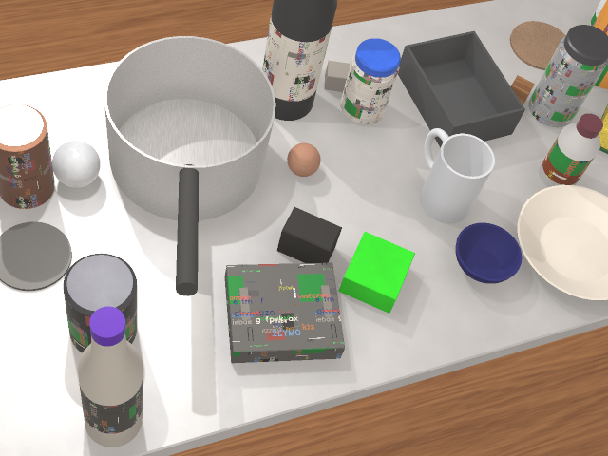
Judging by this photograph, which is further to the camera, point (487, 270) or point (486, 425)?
point (486, 425)

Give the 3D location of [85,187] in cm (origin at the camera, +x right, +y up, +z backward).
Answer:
(-26.7, 4.9, -114.2)

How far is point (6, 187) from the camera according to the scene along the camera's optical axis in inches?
42.37

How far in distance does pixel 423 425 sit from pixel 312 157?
2.823 feet

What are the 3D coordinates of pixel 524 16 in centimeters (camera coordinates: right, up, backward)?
(33.8, 32.3, -142.5)

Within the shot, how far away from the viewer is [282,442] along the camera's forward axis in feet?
5.854

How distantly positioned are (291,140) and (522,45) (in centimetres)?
40.6

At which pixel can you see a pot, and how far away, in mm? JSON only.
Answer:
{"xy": [188, 124], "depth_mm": 1212}

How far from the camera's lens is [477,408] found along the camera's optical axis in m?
1.884

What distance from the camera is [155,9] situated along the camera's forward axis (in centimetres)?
234.2

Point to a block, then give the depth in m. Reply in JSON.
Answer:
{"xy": [308, 237], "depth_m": 1.092}

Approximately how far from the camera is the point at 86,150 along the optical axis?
110.6 centimetres

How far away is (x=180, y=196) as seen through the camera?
1013 millimetres

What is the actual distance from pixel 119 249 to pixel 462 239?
41.9 centimetres

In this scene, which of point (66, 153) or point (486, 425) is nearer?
point (66, 153)

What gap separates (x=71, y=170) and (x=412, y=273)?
428 millimetres

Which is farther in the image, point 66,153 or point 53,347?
point 66,153

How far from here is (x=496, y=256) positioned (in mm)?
1171

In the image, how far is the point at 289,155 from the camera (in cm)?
117.8
